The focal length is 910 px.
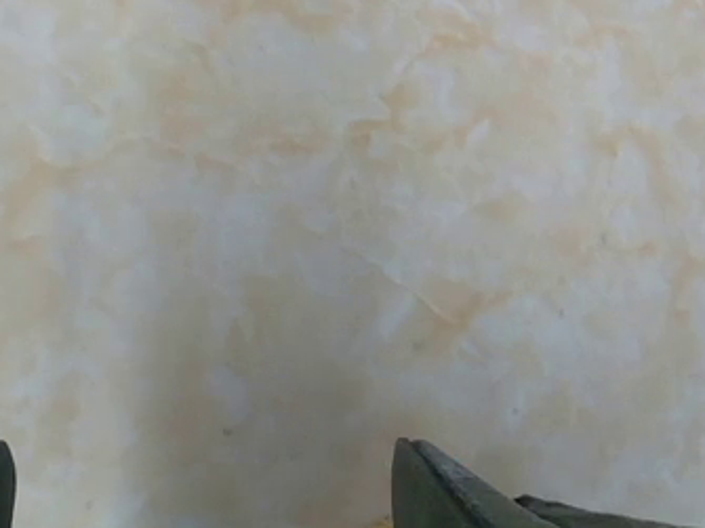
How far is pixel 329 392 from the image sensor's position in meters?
0.392

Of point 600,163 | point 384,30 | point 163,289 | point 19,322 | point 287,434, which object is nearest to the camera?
point 19,322

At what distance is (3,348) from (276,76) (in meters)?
0.159

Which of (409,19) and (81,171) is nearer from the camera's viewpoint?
(81,171)

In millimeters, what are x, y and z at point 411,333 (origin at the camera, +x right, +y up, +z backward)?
(25, -32, -417)

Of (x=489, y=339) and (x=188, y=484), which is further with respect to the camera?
(x=489, y=339)

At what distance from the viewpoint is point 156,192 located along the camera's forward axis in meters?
0.352

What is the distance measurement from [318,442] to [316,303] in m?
0.059

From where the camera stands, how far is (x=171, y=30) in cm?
35.9

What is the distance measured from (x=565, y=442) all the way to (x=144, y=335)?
22.9cm

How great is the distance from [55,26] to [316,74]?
11.3 centimetres

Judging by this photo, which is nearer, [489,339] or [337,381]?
[337,381]

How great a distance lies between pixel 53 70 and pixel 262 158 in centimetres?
9.2

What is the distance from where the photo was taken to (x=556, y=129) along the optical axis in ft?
1.544

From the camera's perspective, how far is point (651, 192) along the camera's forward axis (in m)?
0.506

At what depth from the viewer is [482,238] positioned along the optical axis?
44.2cm

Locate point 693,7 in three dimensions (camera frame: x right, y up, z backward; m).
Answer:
(0.176, 0.134, -0.528)

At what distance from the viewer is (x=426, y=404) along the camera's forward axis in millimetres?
420

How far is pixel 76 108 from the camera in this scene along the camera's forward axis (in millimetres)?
336

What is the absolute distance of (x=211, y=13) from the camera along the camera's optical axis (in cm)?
36.9

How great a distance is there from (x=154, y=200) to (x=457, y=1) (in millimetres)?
178

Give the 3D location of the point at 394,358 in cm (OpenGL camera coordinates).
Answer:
(1.7, -4.3, -41.2)

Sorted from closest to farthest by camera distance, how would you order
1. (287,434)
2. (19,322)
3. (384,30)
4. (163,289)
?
(19,322) → (163,289) → (287,434) → (384,30)
